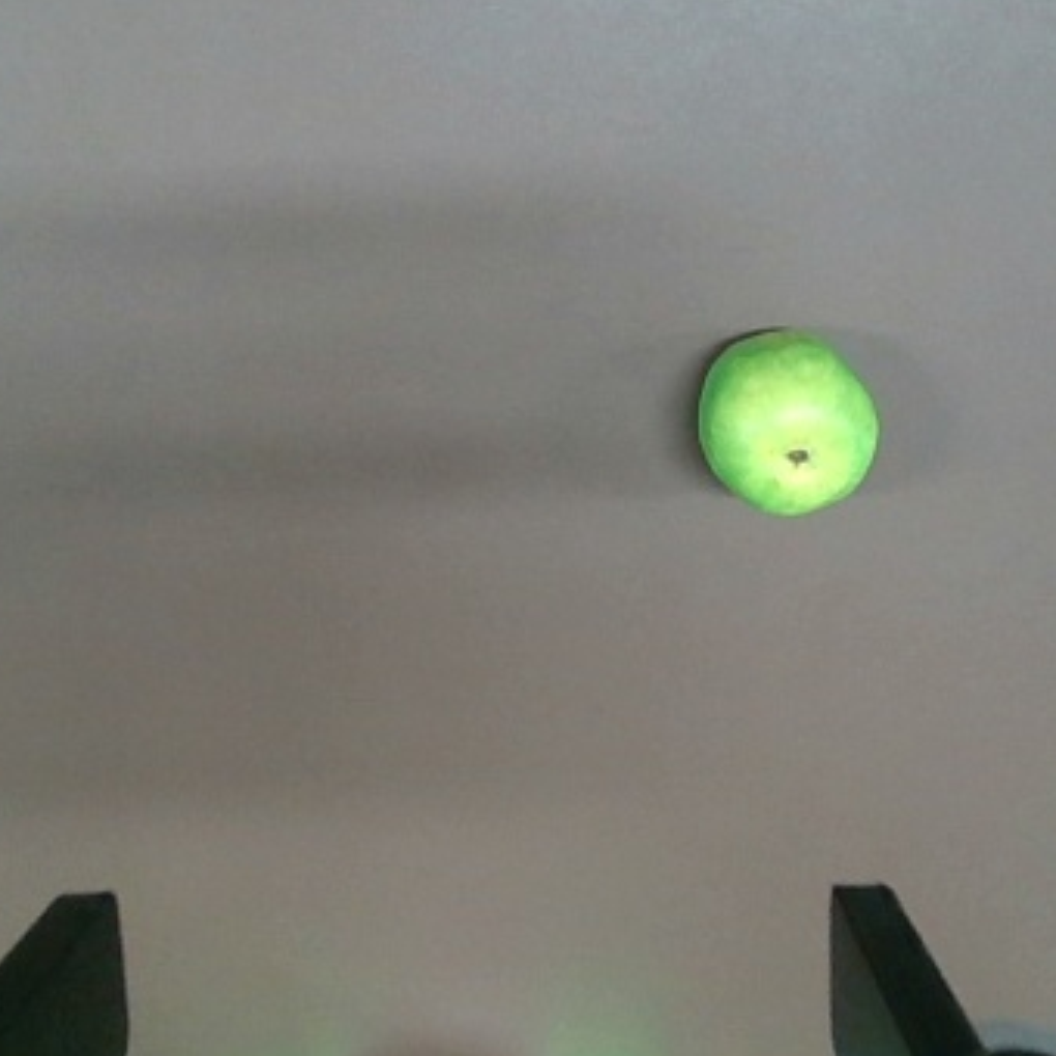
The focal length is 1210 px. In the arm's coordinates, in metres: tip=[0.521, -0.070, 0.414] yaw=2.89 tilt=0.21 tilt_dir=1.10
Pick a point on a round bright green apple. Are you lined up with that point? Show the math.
Round bright green apple: pixel (787, 414)
Going straight down, the gripper lands at: (564, 319)
Gap right in the picture ≈ 0.096 m
Gap up in the picture ≈ -0.029 m
Picture right, in the arm's axes = (cos(yaw), sin(yaw)) = (cos(2.89), sin(2.89)) = (-0.969, 0.249)
Picture up, in the arm's axes = (-sin(yaw), cos(yaw)) = (-0.249, -0.969)
Move = gap right × picture right + gap up × picture up = 0.096 × (-0.969, 0.249) + (-0.029) × (-0.249, -0.969) = (-0.086, 0.052) m
Goal = tip + move = (0.521, -0.070) + (-0.086, 0.052) = (0.435, -0.018) m
Length of the move = √((-0.086)² + 0.052²) = 0.100 m
Lined up (within 0.02 m)? 0.100 ≥ 0.02, so no
